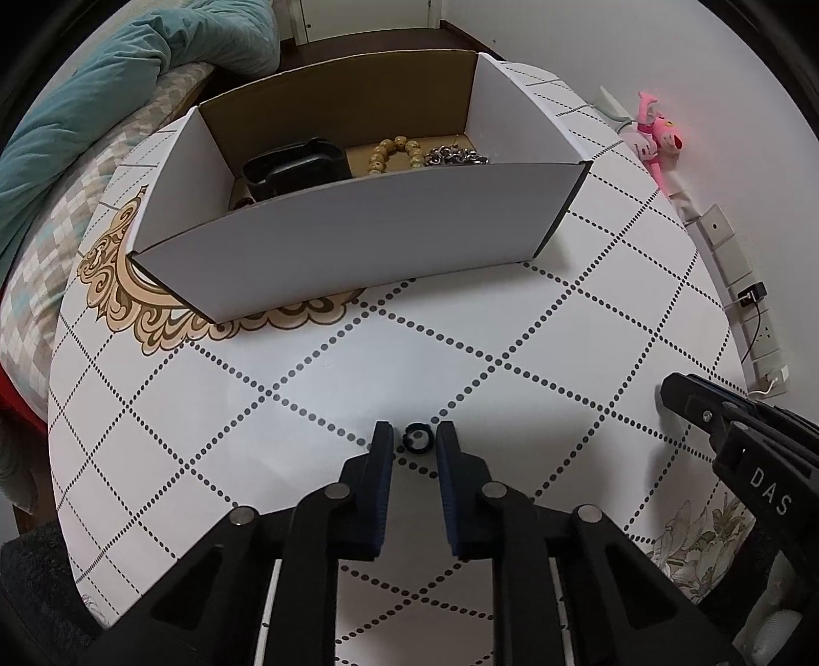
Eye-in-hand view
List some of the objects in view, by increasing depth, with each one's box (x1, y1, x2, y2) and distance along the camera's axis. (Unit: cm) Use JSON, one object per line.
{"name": "white cardboard box", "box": [126, 51, 591, 323], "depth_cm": 10.8}
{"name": "wooden bead bracelet", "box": [369, 136, 425, 174], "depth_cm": 16.8}
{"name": "silver metal chain", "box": [425, 143, 489, 167], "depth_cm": 17.1}

